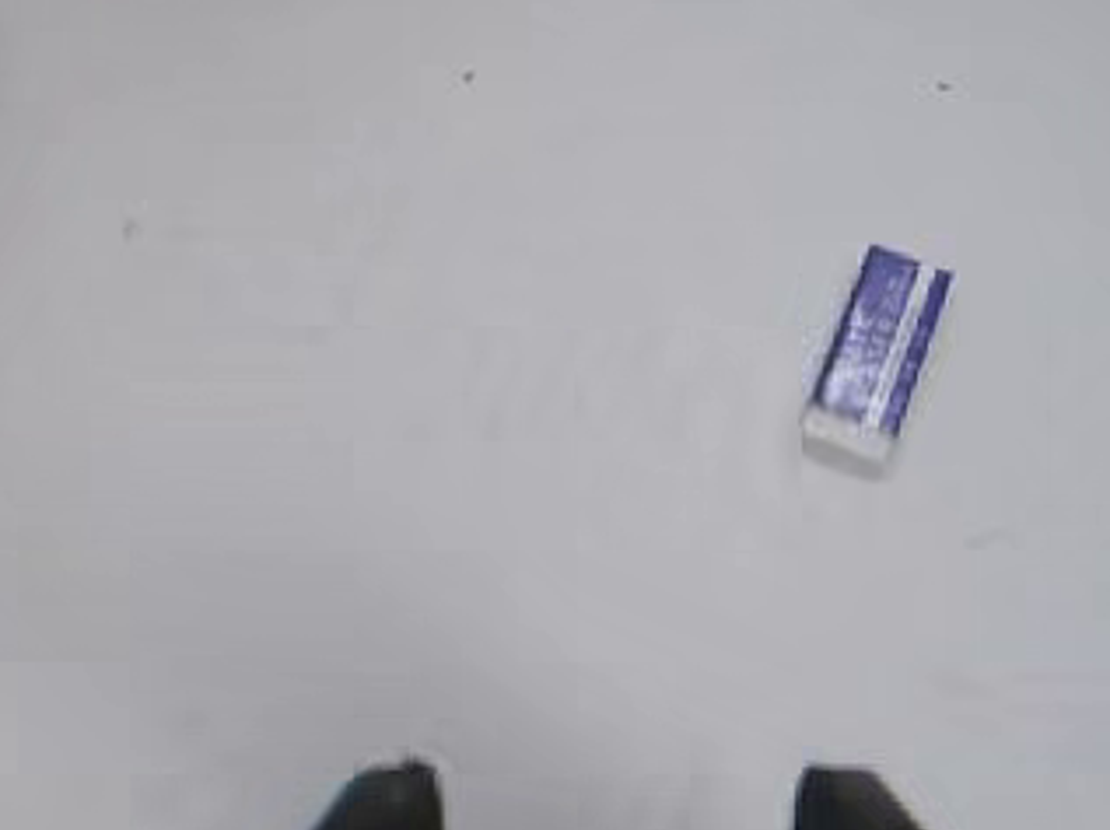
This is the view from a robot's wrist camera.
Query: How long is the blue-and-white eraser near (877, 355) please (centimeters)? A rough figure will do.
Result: ~5 cm
